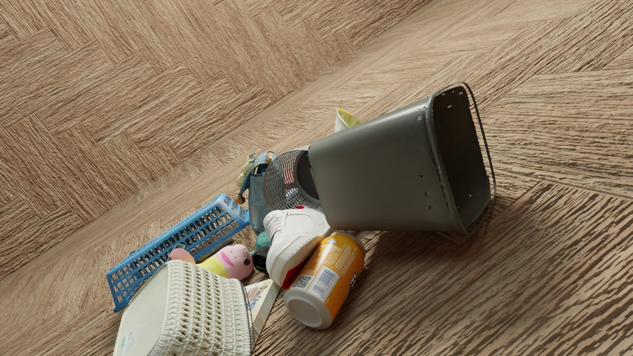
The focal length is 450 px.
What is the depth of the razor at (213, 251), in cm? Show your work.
Edge pixels: (196, 262), (233, 240)
Actual size across the line of sight ≈ 10.8 cm
Size in the image = √((233 - 196)² + (262 - 240)²) = 43 px
Distance from the camera = focal length × actual size / size in the image = 450 × 10.8 / 43 = 113.0 cm
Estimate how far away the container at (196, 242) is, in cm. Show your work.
Edge pixels: (111, 291), (241, 206)
Actual size across the line of sight ≈ 38.9 cm
Size in the image = √((241 - 111)² + (291 - 206)²) = 155 px
Distance from the camera = focal length × actual size / size in the image = 450 × 38.9 / 155 = 112.9 cm
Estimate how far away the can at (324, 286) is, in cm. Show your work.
Edge pixels: (351, 235), (299, 321)
Actual size across the line of sight ≈ 15.4 cm
Size in the image = √((351 - 299)² + (321 - 235)²) = 100 px
Distance from the camera = focal length × actual size / size in the image = 450 × 15.4 / 100 = 69.3 cm
